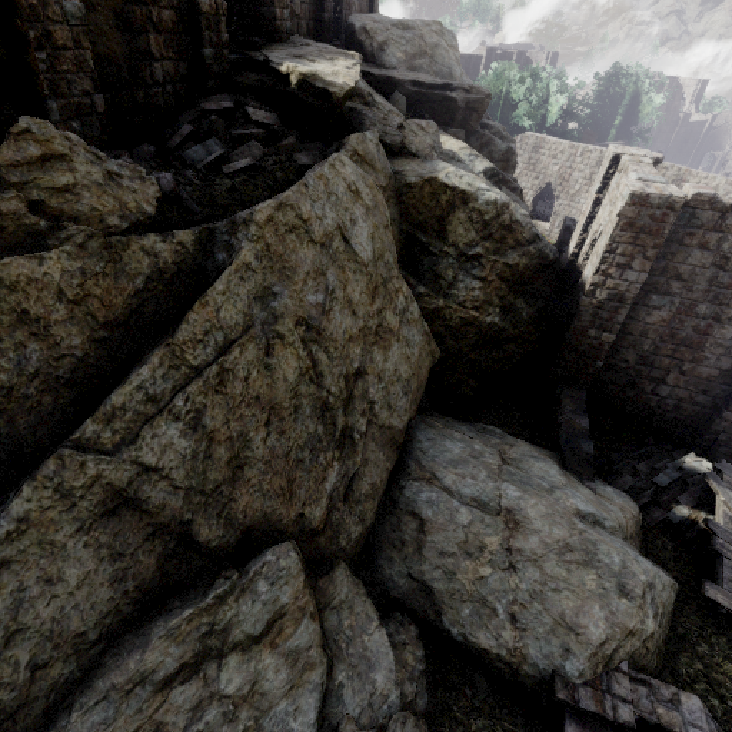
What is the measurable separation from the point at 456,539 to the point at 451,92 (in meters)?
18.5

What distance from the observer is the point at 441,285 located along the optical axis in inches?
511

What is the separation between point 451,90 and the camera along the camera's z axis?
19848 mm

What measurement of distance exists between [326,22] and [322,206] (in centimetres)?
1501

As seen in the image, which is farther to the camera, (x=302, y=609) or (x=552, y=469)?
(x=552, y=469)

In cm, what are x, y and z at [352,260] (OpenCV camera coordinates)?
(-31, -219, 962)

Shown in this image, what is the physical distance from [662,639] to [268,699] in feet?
25.8

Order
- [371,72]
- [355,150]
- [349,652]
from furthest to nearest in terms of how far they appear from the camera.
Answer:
[371,72] → [355,150] → [349,652]

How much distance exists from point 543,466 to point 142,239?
1019 cm

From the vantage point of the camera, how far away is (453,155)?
15.2 meters

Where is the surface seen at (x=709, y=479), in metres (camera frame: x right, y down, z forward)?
(8.62, 2.88, 11.74)

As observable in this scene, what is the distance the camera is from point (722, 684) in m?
8.99

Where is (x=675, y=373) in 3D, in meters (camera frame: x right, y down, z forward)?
(9.53, 0.26, 14.48)

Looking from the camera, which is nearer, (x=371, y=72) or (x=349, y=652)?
(x=349, y=652)

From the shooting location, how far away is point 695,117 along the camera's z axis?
76.2 meters

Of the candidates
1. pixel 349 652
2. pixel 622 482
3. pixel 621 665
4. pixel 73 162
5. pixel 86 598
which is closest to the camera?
pixel 86 598

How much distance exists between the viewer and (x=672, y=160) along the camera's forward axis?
76668 millimetres

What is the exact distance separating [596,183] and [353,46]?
11574 millimetres

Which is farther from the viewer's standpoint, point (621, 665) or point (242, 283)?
point (621, 665)

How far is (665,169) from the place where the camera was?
29474mm

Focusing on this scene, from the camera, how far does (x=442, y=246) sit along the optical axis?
1320cm

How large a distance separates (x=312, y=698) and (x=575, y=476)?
8.32m

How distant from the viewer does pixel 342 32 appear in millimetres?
22605
